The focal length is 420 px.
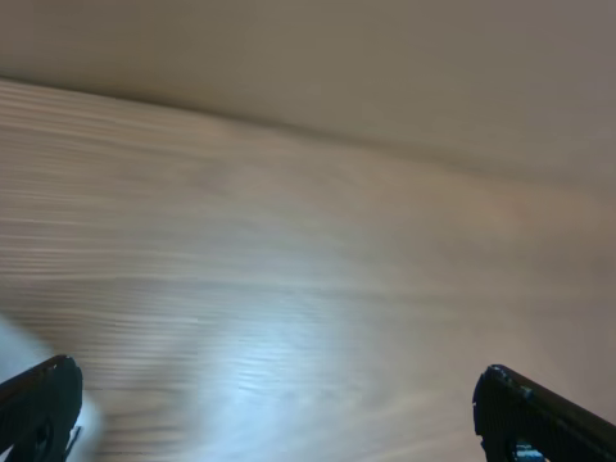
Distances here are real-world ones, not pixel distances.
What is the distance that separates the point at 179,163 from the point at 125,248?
0.094 m

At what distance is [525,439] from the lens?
0.265 feet

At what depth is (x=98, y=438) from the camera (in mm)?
285

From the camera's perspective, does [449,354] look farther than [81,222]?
Yes

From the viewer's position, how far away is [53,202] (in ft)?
1.077

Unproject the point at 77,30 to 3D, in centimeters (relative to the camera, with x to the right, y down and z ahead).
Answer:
(-17.5, -15.3, 30.4)

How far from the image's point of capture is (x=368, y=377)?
14.70 inches

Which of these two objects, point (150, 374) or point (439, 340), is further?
point (439, 340)

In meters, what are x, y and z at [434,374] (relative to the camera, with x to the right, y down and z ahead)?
(0.118, 0.134, 0.398)

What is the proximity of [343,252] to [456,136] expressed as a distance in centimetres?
17.6

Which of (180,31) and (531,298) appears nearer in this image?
(180,31)

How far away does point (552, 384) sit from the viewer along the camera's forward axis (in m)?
0.441

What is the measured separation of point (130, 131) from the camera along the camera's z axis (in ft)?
1.222

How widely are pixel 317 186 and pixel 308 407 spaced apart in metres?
0.207

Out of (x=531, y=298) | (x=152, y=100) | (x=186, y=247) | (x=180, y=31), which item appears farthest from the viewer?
(x=531, y=298)

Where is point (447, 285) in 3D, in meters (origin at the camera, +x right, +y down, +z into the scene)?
(0.142, 0.056, 0.437)

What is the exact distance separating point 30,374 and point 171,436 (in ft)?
0.865

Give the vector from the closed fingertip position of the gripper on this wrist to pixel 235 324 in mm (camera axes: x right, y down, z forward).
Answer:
(-54, 44, 253)

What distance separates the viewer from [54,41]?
1.031ft

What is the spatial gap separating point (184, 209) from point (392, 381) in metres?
0.242

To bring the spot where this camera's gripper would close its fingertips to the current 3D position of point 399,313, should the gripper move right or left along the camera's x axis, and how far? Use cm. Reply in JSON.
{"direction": "right", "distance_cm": 9.5}

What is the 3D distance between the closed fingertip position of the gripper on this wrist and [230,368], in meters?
0.257

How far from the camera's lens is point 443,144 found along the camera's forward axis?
46.2 centimetres

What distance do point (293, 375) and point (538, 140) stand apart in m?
0.355

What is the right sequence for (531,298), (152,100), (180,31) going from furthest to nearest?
(531,298), (152,100), (180,31)

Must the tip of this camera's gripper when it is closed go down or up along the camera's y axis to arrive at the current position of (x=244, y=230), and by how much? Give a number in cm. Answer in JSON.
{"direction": "up", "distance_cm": 3.4}

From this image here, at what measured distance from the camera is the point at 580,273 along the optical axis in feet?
1.675
